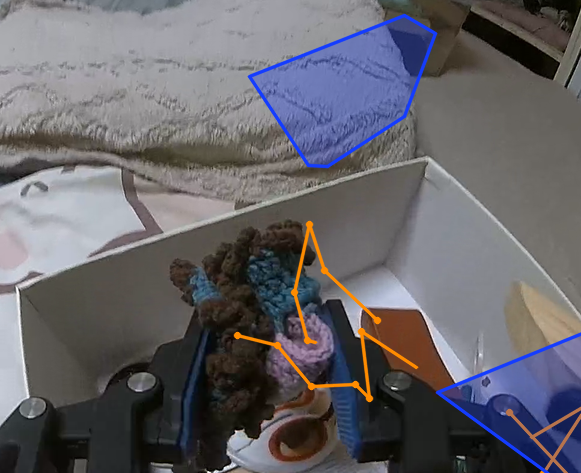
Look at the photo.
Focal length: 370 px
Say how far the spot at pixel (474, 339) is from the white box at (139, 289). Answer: 230 mm
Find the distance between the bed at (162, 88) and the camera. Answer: 329 mm
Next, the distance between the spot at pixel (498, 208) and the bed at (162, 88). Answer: 419 mm
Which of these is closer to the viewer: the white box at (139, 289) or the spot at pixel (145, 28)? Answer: the white box at (139, 289)
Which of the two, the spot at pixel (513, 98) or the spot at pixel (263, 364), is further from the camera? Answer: the spot at pixel (513, 98)
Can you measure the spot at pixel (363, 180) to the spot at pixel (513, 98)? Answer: 680 mm
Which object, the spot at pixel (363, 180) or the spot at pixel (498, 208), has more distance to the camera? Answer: the spot at pixel (498, 208)
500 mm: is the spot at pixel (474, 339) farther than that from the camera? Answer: no
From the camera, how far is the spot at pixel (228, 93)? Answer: 326 mm
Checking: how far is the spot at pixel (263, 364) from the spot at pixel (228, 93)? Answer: 291 mm
